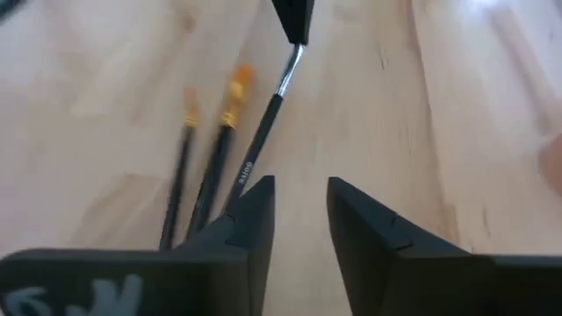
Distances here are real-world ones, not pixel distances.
Measured point to point, the spot at column 424, row 205 and the spot at column 132, row 188 are 16 centimetres apart.
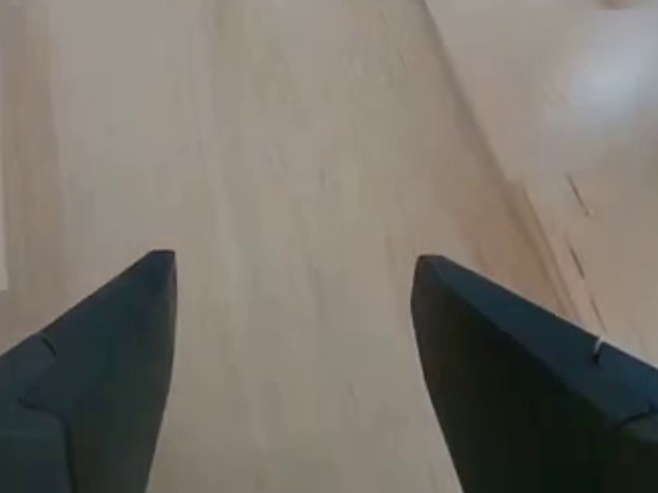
Measured point to point, the spot at column 423, row 194 and the spot at column 600, row 99 are 8 centimetres apart.
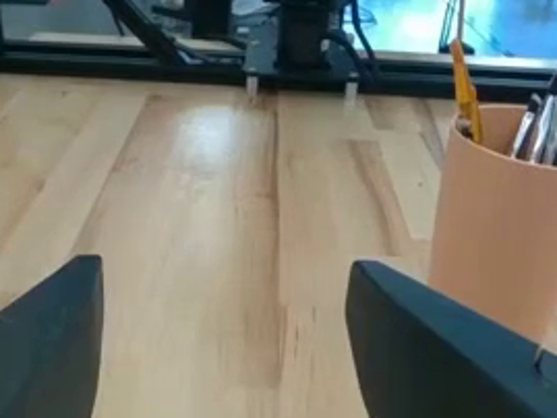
Measured point to point, the spot at column 253, row 170 and the spot at column 413, row 183 are 13 centimetres apart.
